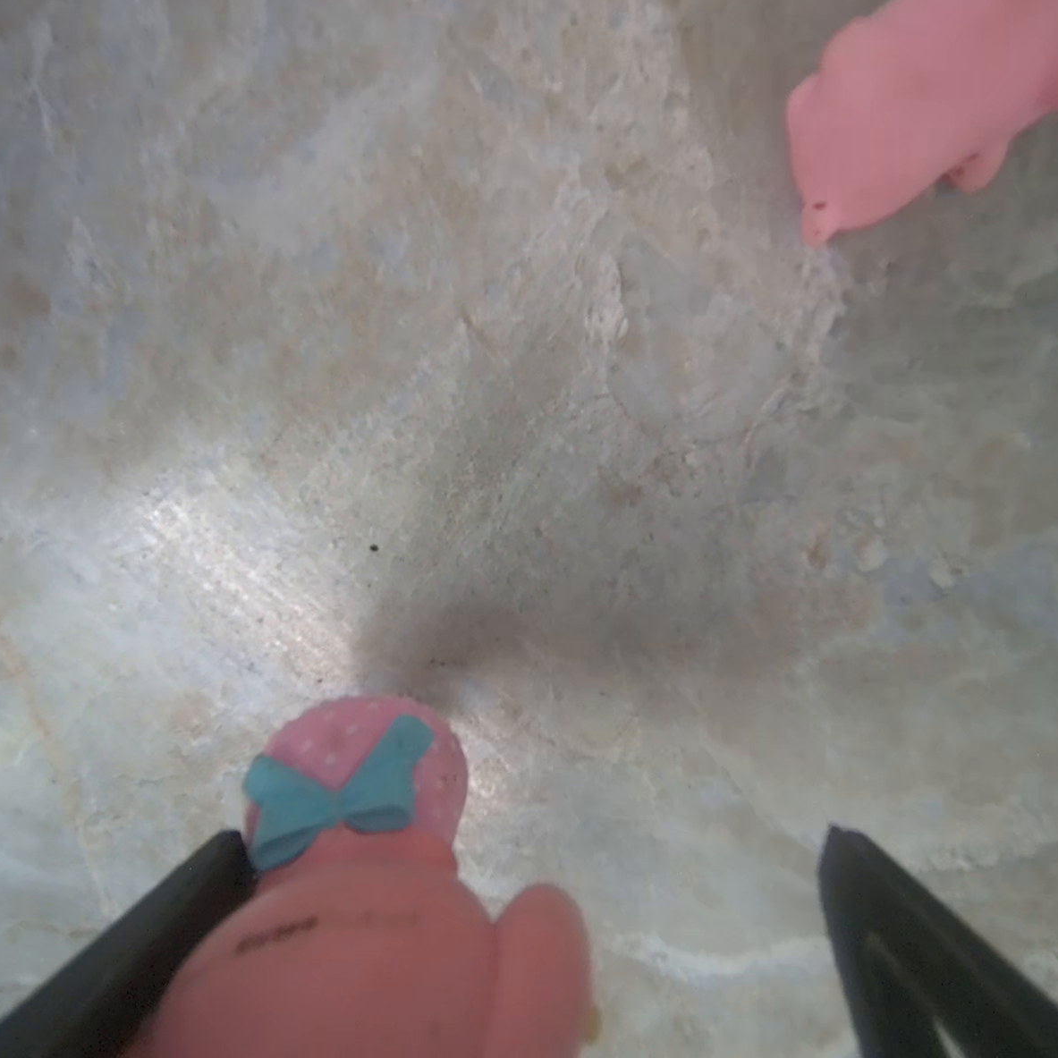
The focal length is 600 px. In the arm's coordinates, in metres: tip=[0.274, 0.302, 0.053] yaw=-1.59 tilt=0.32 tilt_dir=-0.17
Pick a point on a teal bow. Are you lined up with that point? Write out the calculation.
Teal bow: at (386, 794)
Spot straight below the gripper: (550, 864)
Gap right in the picture ≈ -0.024 m
Gap up in the picture ≈ 0.014 m
Picture right, in the arm's axes = (cos(yaw), sin(yaw)) = (cos(-1.59), sin(-1.59)) = (-0.019, -1.000)
Picture up, in the arm's axes = (-sin(yaw), cos(yaw)) = (1.000, -0.019)
Move = gap right × picture right + gap up × picture up = -0.024 × (-0.019, -1.000) + 0.014 × (1.000, -0.019) = (0.014, 0.024) m
Target = tip + move = (0.274, 0.302) + (0.014, 0.024) = (0.288, 0.326) m
Distance to move = √(0.014² + 0.024²) = 0.028 m
Lined up (within 0.02 m)? 0.028 ≥ 0.02, so no
